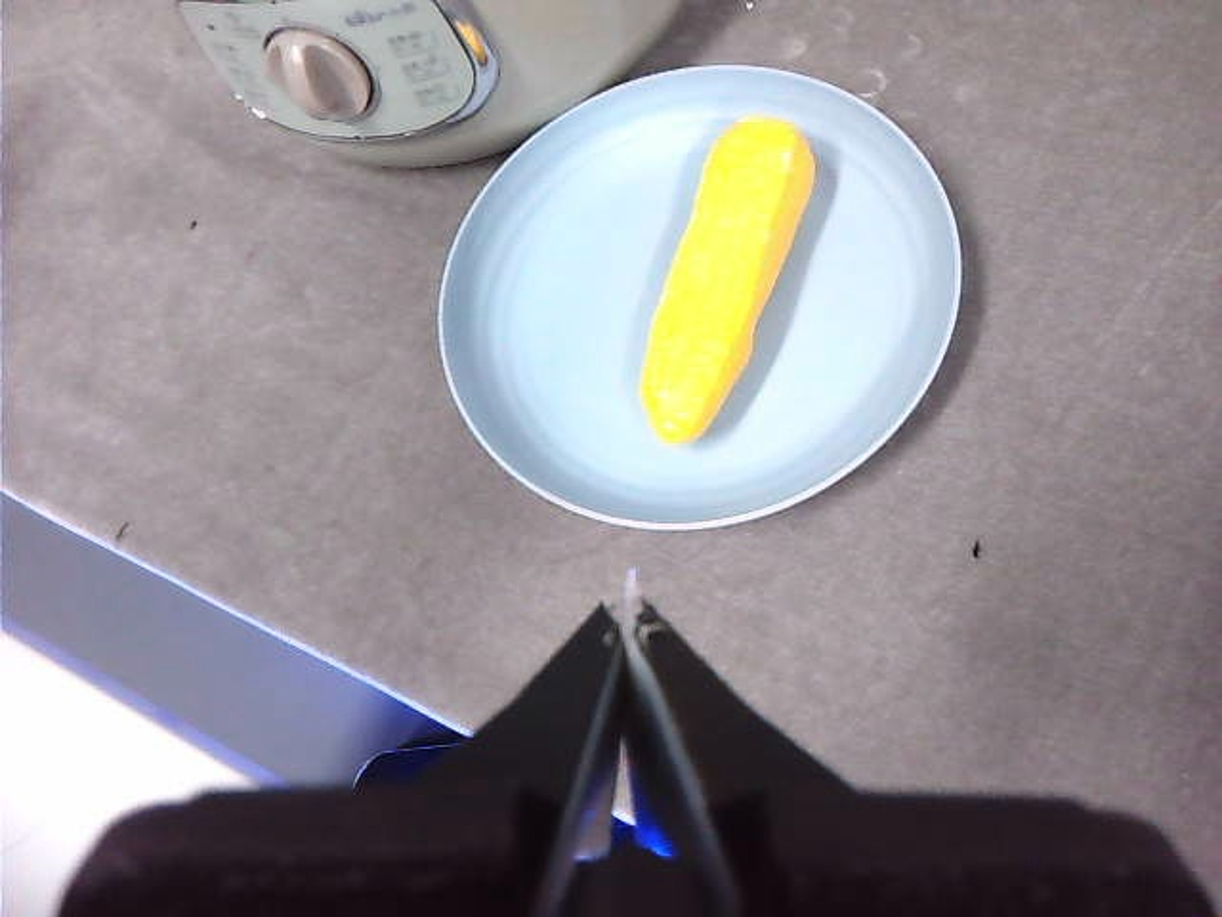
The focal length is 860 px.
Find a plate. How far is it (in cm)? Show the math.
Location: (533, 323)
Edge pixels: (482, 443), (920, 151)
Size in the image = √((920 − 482)² + (443 − 151)²) = 526 px
Real size ≈ 19.9 cm
Distance from the camera = focal length × real size / size in the image = 860 × 19.9 / 526 = 32.5 cm
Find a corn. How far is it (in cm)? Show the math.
Location: (726, 277)
Edge pixels: (663, 442), (779, 118)
Size in the image = √((779 − 663)² + (442 − 118)²) = 344 px
Real size ≈ 13.1 cm
Distance from the camera = focal length × real size / size in the image = 860 × 13.1 / 344 = 32.8 cm
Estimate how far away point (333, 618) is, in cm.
33.6
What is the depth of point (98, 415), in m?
0.397
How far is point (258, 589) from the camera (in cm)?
34.7
